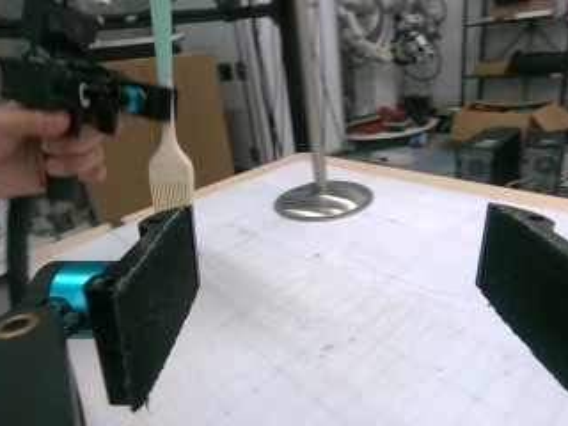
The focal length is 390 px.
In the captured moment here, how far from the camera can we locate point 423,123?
10.589 feet

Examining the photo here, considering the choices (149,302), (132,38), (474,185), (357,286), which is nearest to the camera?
(149,302)

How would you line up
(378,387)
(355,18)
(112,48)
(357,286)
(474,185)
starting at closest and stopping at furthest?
(378,387), (357,286), (474,185), (112,48), (355,18)

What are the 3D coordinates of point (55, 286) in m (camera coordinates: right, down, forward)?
(-0.043, 0.014, 0.073)

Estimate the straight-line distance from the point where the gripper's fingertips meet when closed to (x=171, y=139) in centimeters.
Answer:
19.8

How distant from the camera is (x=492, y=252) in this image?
0.10 meters

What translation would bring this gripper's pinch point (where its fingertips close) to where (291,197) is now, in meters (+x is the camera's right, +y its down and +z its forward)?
(0.000, -0.029, 0.477)

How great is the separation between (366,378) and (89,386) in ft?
0.71

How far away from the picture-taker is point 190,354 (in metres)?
0.32

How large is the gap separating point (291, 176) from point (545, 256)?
63.9 centimetres

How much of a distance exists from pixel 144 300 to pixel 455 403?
24.2 cm

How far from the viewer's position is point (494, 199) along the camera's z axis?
504 mm

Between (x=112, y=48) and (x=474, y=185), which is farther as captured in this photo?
(x=112, y=48)

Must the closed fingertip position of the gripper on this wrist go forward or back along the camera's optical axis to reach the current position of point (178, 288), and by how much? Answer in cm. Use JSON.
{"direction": "back", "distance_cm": 2.3}

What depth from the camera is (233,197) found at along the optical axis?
64.5cm

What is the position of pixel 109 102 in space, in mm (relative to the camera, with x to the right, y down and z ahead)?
(-119, -76, 266)

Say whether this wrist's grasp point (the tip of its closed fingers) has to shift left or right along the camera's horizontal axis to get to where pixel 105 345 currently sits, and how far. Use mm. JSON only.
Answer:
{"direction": "left", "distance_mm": 43}

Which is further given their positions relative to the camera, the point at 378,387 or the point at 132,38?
the point at 132,38

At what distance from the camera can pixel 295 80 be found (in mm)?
1558

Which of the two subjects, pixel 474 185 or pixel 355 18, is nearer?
pixel 474 185

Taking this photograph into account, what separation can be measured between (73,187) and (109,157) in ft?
5.12

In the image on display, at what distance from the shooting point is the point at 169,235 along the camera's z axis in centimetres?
8.6

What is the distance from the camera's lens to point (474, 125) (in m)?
2.70

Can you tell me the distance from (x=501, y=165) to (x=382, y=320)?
65.99 inches

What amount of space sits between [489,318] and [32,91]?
1.246 ft

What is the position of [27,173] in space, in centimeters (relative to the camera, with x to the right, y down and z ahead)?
(-20.4, -3.2, 31.2)

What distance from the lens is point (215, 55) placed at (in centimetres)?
243.2
